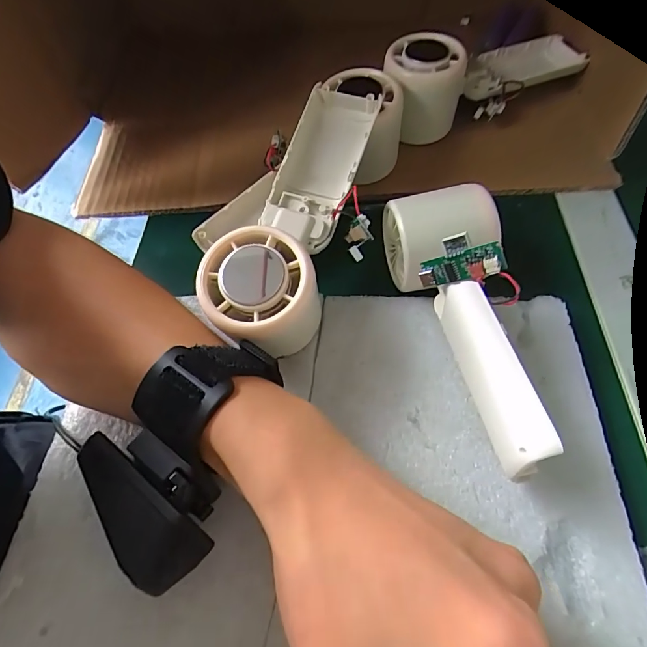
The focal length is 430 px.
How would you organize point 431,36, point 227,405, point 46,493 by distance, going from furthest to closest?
point 431,36 → point 46,493 → point 227,405

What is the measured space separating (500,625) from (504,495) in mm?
90

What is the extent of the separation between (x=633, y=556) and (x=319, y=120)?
0.27 meters

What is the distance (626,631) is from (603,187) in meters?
0.27

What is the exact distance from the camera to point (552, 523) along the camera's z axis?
0.630ft

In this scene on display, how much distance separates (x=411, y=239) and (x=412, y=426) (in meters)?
0.10

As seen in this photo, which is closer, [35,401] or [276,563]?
[276,563]

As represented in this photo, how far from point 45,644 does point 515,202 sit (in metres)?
0.36

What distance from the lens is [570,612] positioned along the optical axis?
0.17 m

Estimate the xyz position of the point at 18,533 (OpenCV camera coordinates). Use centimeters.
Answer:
(-14.6, 10.0, 20.5)

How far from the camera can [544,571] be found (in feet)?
0.60

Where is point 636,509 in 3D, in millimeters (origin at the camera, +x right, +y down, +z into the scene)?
(145, 86, 198)

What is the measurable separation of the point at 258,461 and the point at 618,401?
0.624 feet

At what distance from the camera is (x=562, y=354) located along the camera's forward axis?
23.2 centimetres

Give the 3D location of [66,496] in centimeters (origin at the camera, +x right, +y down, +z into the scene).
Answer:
(-12.7, 8.6, 21.2)

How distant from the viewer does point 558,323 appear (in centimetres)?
24.2

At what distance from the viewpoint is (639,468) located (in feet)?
0.68

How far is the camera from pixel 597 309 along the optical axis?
0.26 m

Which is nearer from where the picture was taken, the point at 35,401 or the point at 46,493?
the point at 46,493

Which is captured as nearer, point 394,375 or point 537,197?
point 394,375

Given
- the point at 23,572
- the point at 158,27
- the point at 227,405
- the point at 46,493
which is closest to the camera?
the point at 227,405

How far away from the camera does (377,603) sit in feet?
0.40

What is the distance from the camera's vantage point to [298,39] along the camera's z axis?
1.537ft
